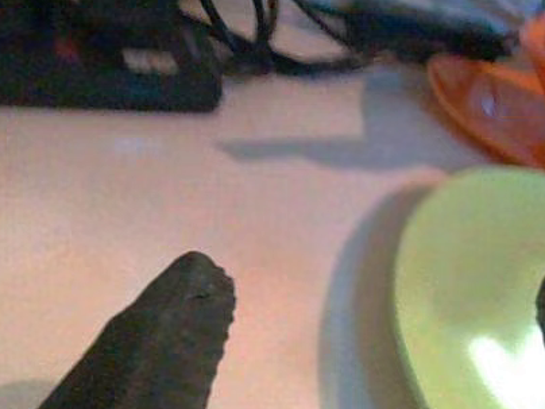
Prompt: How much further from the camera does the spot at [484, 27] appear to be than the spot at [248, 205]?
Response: 182 mm

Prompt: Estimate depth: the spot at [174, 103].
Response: 276 mm

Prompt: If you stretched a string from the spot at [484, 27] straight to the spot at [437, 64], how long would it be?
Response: 68 mm

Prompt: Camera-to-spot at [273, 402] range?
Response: 148 mm

